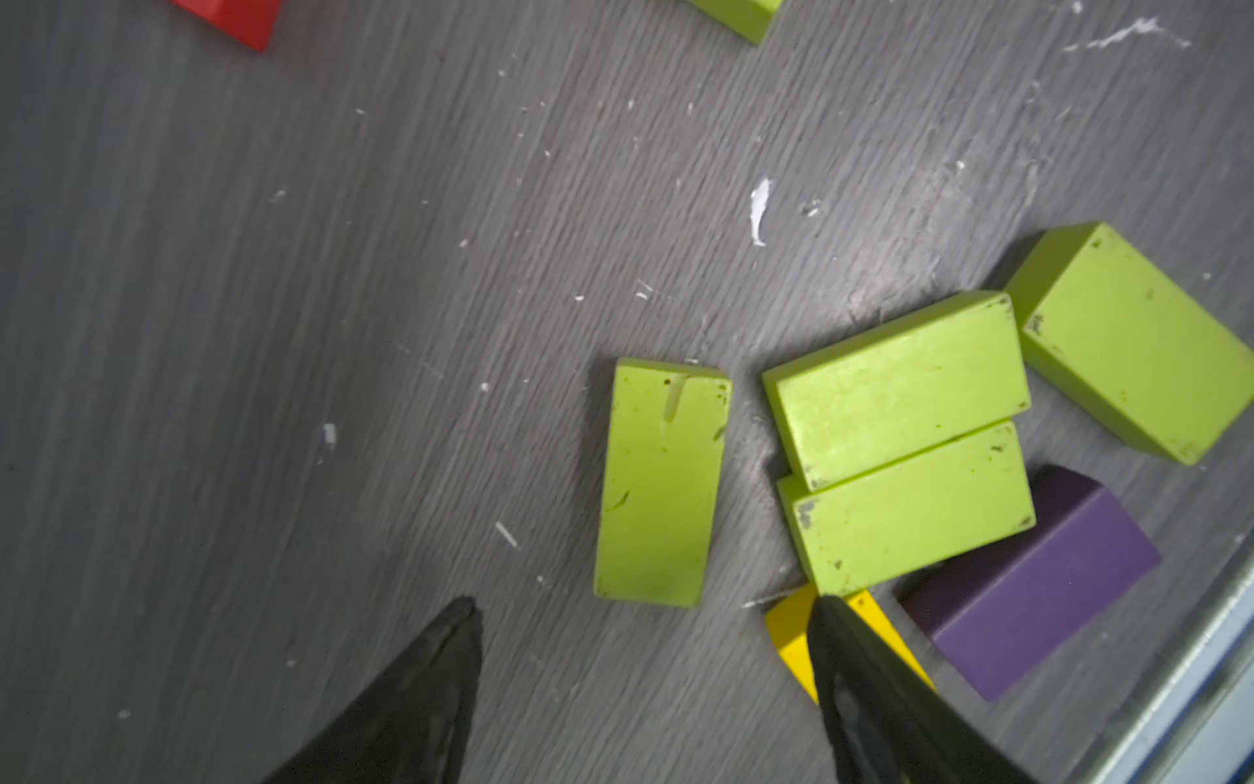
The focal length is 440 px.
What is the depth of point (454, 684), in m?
0.09
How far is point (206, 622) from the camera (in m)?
0.13
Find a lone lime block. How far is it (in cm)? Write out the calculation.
Location: (661, 482)
Edges: (646, 602), (675, 364)
Apparent span = √((675 - 646)² + (602 - 364)²) = 240 px
True span ≈ 6.0 cm
Depth = focal length × true span / apparent span = 440 × 6.0 / 240 = 11.0 cm
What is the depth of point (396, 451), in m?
0.12
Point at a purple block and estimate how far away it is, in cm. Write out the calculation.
Location: (1037, 582)
Edges: (938, 650), (1117, 499)
Apparent span = √((1117 - 938)² + (650 - 499)²) = 234 px
True span ≈ 6.0 cm
Depth = focal length × true span / apparent span = 440 × 6.0 / 234 = 11.3 cm
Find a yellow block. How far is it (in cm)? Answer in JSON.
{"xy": [791, 637], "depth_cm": 12.1}
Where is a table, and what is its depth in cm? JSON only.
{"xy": [271, 340], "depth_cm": 12.0}
